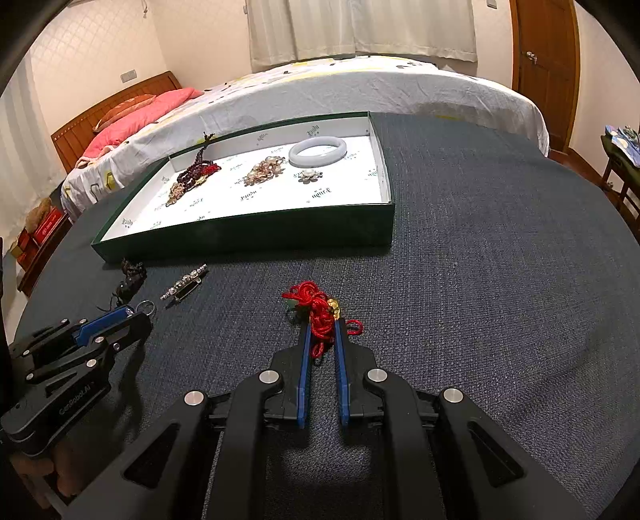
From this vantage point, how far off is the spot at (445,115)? It's 0.385 metres away.
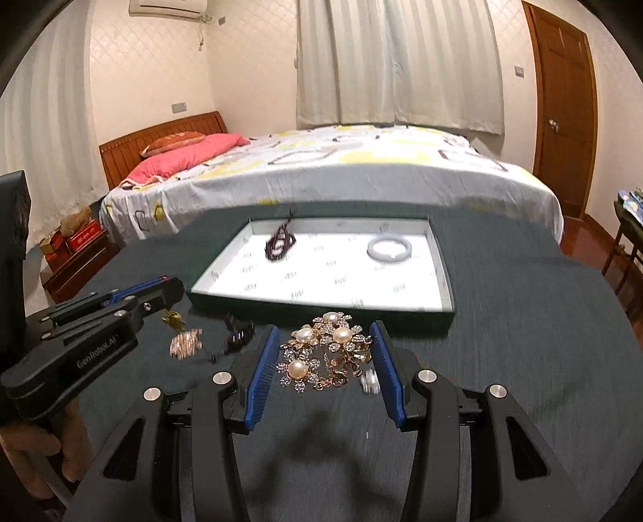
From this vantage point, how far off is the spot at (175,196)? It's 0.782 metres away.
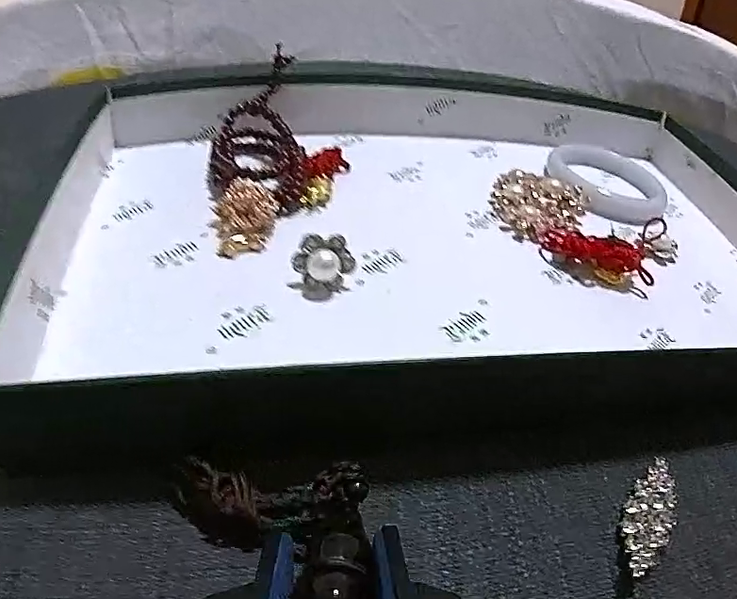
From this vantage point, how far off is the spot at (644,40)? It's 0.494 metres away.
